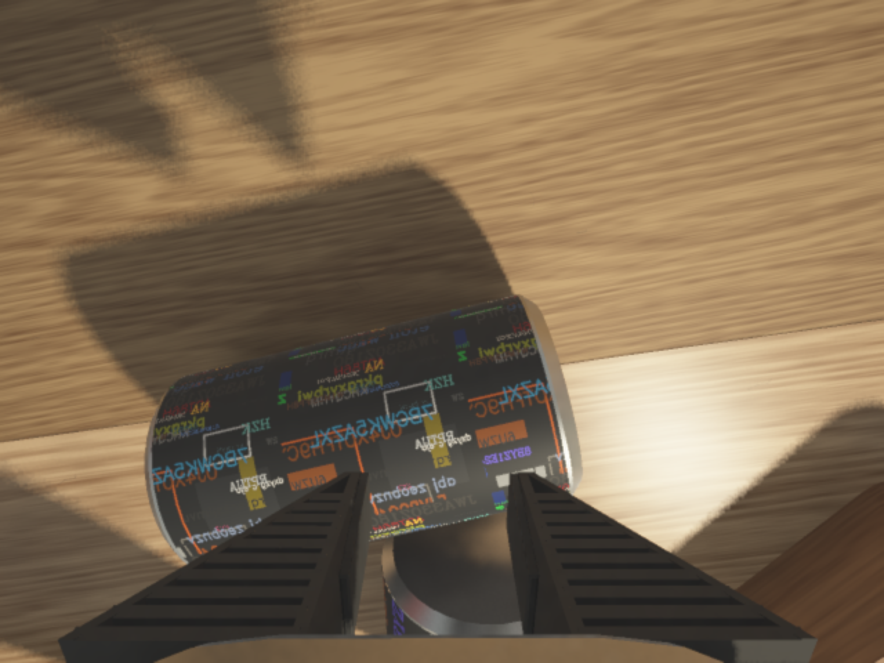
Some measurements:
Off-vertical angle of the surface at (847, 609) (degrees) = 0 deg
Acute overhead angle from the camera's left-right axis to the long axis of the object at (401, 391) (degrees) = 14 deg
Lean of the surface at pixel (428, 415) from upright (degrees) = 56 deg
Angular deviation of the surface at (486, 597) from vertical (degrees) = 0 deg
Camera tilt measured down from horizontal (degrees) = 67 deg
